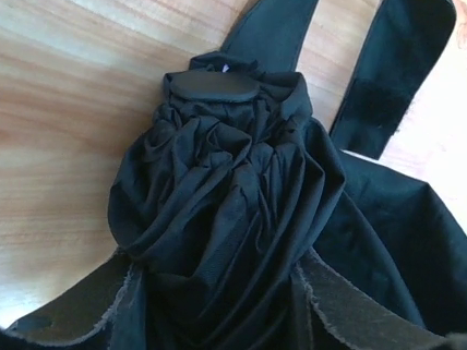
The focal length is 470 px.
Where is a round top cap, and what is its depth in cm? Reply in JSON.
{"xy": [214, 84], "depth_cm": 11.9}
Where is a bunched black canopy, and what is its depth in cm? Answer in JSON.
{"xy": [219, 191], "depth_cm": 10.8}
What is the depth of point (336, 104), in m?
0.186
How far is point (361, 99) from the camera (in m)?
0.192
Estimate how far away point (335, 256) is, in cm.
15.4
